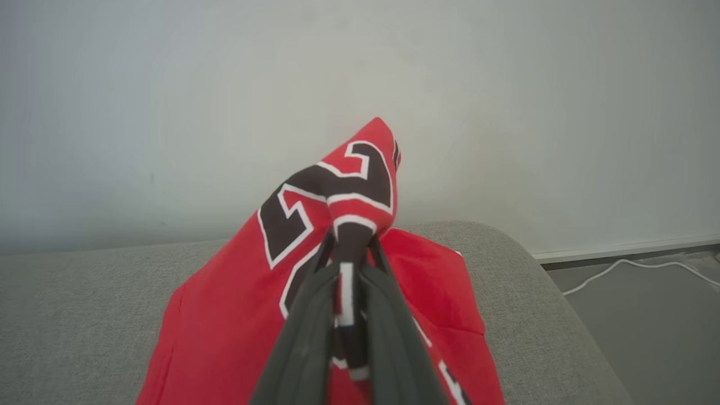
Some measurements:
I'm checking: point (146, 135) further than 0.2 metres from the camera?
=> yes
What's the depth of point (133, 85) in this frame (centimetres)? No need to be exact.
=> It's roughly 27 centimetres from the lens.
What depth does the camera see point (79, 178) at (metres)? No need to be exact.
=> Around 0.34 metres.
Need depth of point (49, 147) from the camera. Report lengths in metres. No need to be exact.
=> Somewhere near 0.30 metres.
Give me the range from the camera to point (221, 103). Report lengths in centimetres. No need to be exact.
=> Close to 30 centimetres.
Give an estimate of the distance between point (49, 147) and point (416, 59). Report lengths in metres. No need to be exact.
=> 0.43 metres or so.
